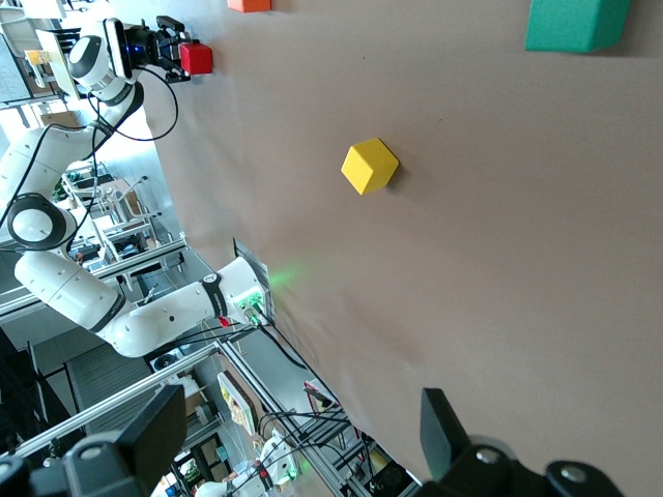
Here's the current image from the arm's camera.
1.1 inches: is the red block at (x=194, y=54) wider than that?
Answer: Yes
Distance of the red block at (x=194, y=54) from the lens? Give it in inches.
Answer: 32 inches
